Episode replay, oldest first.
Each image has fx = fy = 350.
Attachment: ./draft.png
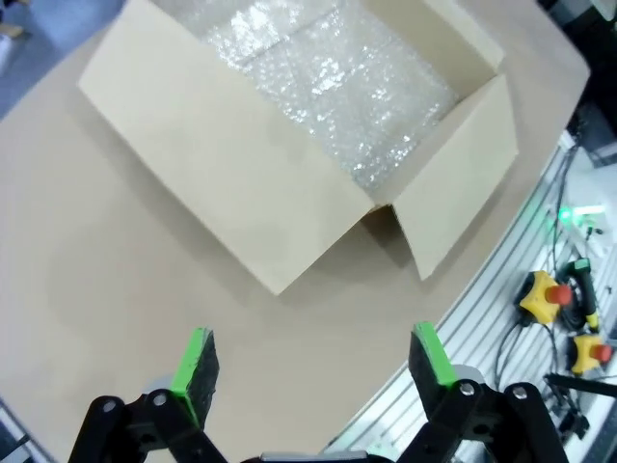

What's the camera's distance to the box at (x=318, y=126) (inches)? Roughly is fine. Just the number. 15
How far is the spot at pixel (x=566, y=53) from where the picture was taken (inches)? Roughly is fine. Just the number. 21
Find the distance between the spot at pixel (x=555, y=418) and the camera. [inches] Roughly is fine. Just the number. 23
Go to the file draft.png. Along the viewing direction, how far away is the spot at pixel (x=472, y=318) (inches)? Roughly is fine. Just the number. 23
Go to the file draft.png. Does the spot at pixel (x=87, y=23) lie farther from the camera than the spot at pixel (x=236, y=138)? Yep
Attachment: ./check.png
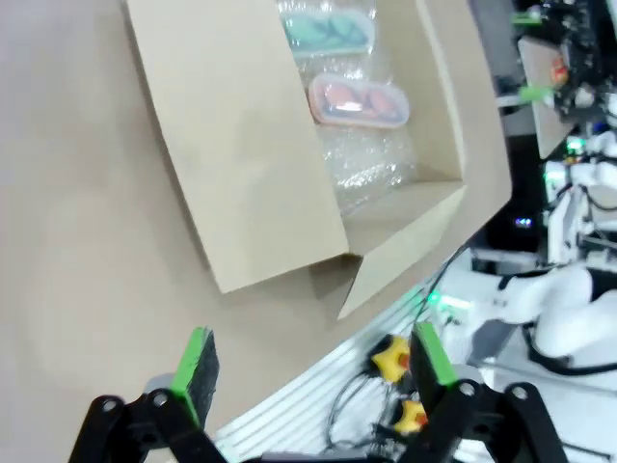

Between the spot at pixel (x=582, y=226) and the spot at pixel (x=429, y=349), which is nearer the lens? spot at pixel (x=429, y=349)
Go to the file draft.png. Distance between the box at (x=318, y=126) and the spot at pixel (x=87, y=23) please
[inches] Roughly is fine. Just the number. 64
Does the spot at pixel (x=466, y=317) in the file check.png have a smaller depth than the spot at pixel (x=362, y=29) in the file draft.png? Nope
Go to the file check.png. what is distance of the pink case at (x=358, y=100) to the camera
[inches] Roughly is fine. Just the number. 17
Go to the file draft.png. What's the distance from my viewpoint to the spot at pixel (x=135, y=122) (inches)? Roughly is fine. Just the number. 12
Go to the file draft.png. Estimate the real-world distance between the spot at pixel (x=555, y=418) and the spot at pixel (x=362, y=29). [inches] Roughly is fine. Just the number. 34
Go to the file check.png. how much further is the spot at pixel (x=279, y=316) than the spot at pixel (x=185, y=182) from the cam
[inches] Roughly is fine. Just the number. 5
